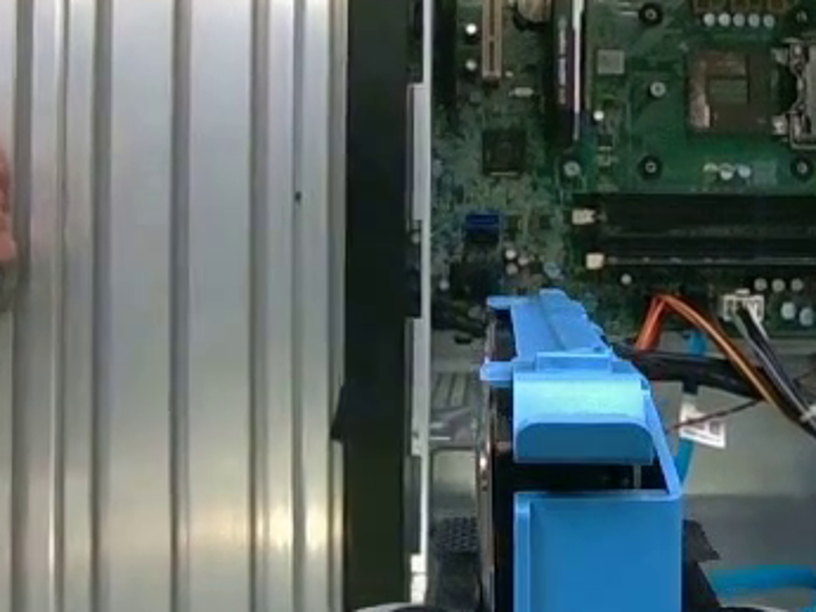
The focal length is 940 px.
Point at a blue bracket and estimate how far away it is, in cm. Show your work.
Location: (594, 551)
Opposite edges: (514, 508), (679, 492)
Apparent size = sqrt((679 - 514)^2 + (508 - 492)^2) = 166 px
Actual size: about 2.0 cm
Distance = focal length * actual size / apparent size = 940 * 2.0 / 166 = 11.3 cm
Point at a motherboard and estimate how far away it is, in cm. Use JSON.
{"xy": [680, 72], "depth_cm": 46.1}
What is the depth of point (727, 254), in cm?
44.7
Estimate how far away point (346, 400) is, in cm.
29.7
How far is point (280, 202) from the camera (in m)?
0.475
